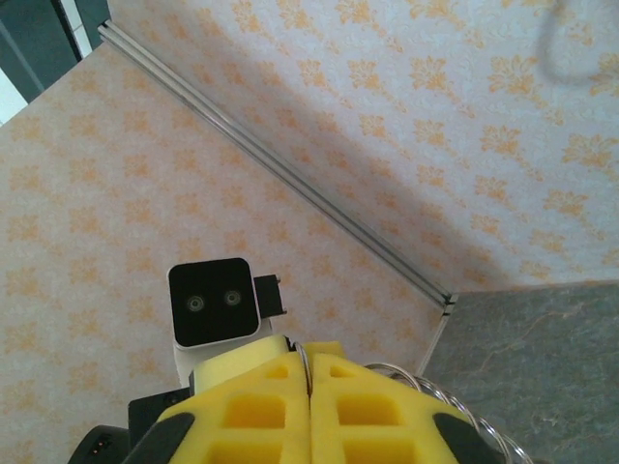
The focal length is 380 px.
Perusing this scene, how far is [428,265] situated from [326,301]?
0.801 ft

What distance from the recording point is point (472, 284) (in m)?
0.805

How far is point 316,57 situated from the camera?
1.764 ft

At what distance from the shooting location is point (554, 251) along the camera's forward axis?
0.580 meters

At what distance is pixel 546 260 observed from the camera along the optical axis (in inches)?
23.90

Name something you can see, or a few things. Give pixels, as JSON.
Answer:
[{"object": "keyring", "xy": [439, 394]}]

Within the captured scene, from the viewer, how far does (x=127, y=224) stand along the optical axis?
72.4 centimetres

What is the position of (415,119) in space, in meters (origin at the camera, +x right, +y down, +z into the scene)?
(0.143, -0.153, 0.527)

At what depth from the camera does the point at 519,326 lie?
25.05 inches

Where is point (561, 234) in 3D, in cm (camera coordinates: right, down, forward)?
(35.9, 0.8, 54.2)

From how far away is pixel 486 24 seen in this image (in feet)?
1.227

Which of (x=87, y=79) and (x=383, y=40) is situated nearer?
(x=383, y=40)

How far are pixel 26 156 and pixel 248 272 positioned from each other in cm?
71.4

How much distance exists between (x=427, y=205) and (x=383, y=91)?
0.240 m

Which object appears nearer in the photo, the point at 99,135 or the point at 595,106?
the point at 595,106

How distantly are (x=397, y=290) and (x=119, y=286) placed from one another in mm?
593

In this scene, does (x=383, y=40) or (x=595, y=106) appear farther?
(x=383, y=40)

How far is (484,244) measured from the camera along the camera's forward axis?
67.0 centimetres
